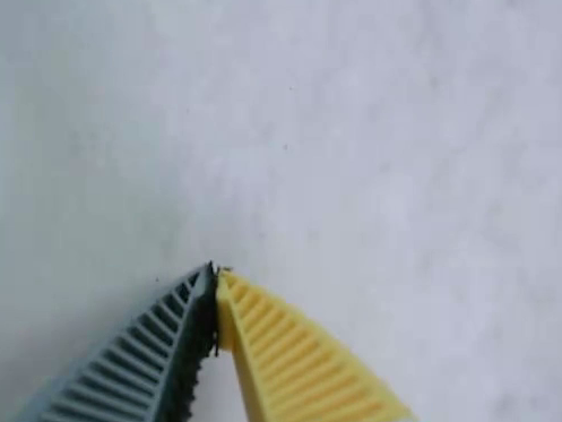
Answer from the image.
Operator: I'd like the distance from the camera to point (290,231). Give it in inches. No need to be exact. Answer in JSON.
Robot: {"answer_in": 5}
Operator: Tell me the distance between the camera and point (446,39). Give it in inches. No need to be exact. Answer in JSON.
Robot: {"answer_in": 6}
Operator: What's the range from the camera to point (406,282) in inches? No need to be exact. Answer in JSON.
Robot: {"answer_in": 5}
Operator: Distance of point (438,126) from the lens in inches? No need to be exact. Answer in JSON.
Robot: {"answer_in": 6}
Operator: How far is point (553,248) from where the picture was taken in inches? No need to be exact. Answer in JSON.
Robot: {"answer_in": 5}
Operator: Depth of point (394,211) from the viewer in inches? No need to be exact. Answer in JSON.
Robot: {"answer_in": 5}
Operator: camera to point (519,77) distance pls
Give it in inches. No need to be exact. Answer in JSON.
Robot: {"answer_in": 6}
